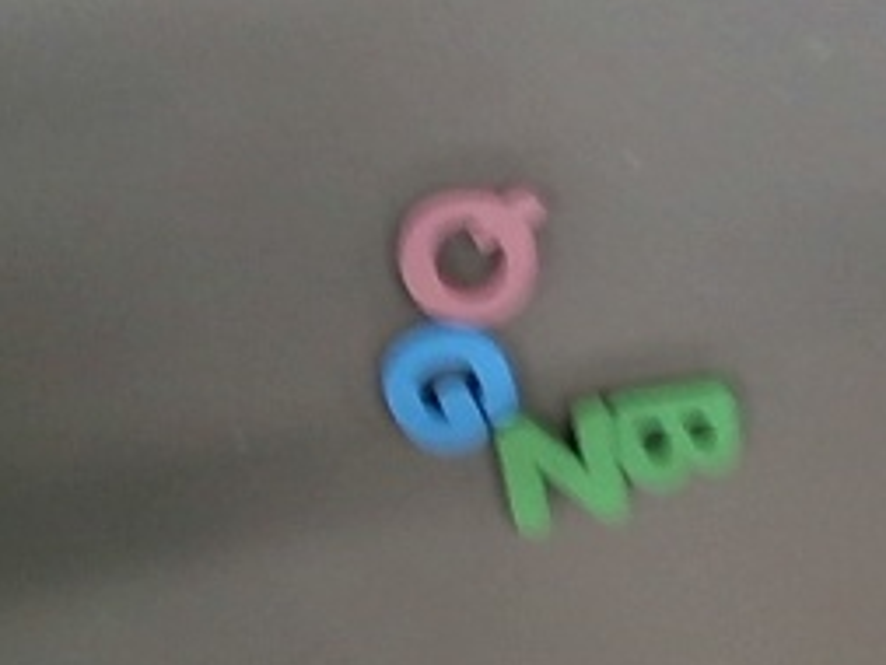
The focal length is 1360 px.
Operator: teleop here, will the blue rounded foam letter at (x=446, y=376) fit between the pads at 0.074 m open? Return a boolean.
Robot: True
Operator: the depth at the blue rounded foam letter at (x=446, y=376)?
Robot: Around 34.4 cm.
